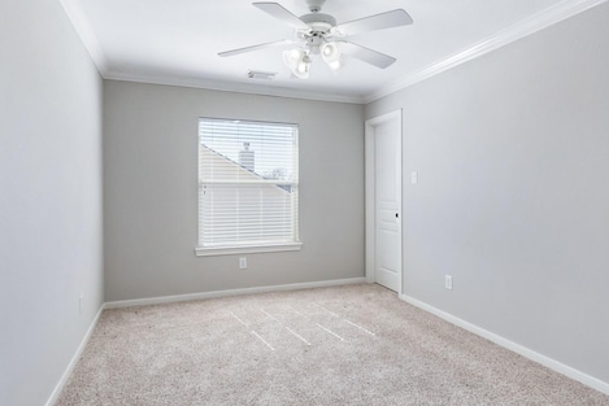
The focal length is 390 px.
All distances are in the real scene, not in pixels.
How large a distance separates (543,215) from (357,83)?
2.37m

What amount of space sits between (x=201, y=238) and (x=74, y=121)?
6.56 feet

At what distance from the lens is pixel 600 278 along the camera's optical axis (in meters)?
2.40

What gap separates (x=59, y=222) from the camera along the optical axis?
2262 millimetres

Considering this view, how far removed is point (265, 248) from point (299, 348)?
1.72 metres

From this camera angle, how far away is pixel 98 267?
359cm

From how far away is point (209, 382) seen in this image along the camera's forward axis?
98.2 inches

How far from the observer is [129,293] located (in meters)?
4.04

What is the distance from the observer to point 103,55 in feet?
11.0

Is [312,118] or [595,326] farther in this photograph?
[312,118]

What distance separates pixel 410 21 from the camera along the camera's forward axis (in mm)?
2067

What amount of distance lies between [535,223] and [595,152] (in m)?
0.62

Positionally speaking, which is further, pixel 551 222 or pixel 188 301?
pixel 188 301

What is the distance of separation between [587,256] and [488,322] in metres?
1.01

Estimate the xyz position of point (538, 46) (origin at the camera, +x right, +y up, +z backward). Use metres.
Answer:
(1.63, 1.10, -2.72)

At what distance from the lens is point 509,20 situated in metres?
2.73

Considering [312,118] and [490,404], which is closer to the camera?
[490,404]

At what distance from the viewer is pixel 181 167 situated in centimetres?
419

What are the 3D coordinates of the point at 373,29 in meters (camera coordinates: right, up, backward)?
(0.39, 0.99, -2.19)

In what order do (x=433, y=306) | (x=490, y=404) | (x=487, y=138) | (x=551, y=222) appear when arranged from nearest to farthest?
(x=490, y=404), (x=551, y=222), (x=487, y=138), (x=433, y=306)

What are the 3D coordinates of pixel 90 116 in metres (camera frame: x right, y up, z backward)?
(-1.77, 0.72, -3.18)

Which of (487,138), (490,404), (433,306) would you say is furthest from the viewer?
(433,306)

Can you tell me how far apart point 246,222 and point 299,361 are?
2069mm
